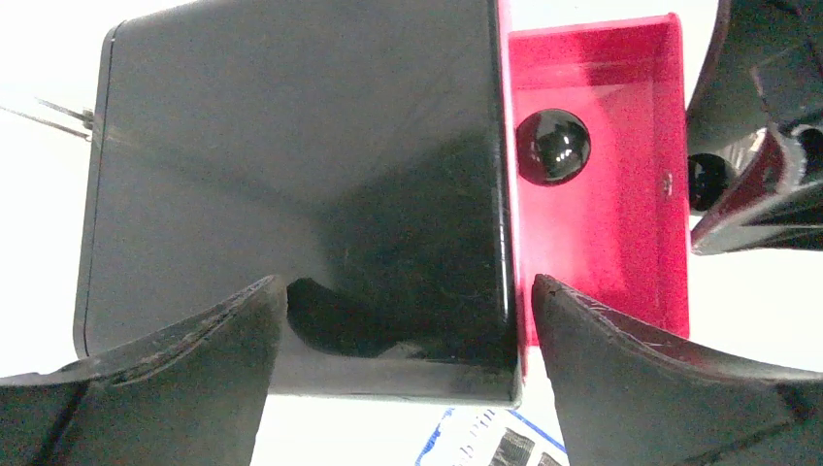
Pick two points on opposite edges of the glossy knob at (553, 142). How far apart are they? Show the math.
Physical span ≈ 2.9 cm
Endpoints: (553, 110), (553, 183)
Apparent span = 183 - 110 = 73 px
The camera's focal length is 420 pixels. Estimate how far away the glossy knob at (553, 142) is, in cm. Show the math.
Depth = focal length × physical span / apparent span = 420 × 2.9 / 73 = 16.7 cm
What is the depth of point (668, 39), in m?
0.212
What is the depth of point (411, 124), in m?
0.148
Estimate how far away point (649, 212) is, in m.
0.222
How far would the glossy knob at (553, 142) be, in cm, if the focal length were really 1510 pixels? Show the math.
Depth = focal length × physical span / apparent span = 1510 × 2.9 / 73 = 60.0 cm
